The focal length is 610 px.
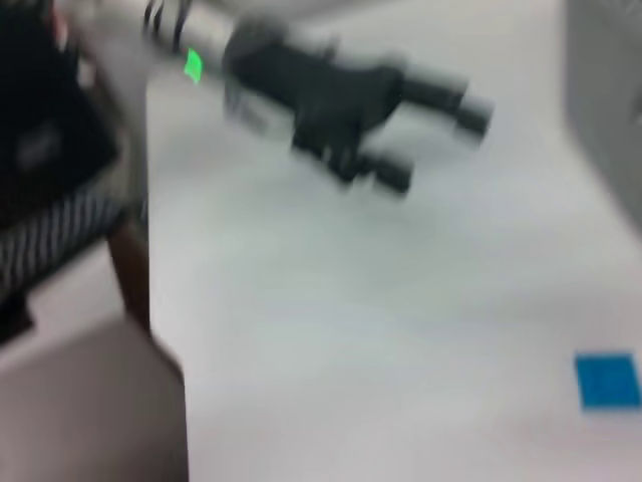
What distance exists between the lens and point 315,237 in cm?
47.0

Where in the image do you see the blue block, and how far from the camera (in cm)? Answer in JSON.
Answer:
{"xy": [606, 382], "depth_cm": 34.4}

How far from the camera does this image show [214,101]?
2.075 ft

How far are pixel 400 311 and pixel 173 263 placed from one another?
19.2 centimetres

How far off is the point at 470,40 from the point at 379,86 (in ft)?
0.754

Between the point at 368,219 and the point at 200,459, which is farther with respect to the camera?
the point at 368,219

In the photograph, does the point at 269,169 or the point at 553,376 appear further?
the point at 269,169

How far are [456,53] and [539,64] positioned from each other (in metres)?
0.080

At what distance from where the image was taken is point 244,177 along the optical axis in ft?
1.768

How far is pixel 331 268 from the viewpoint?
44.5 cm

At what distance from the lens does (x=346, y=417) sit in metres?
0.365

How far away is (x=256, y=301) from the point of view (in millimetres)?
441

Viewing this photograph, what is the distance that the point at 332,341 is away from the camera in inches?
15.87

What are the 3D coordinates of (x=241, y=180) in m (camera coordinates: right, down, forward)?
(-0.076, -0.056, 0.538)

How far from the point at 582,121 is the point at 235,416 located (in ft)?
1.050

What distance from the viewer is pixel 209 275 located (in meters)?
0.468

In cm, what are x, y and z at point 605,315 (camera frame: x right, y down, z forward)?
(16.9, 4.4, 37.2)

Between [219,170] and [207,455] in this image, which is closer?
[207,455]
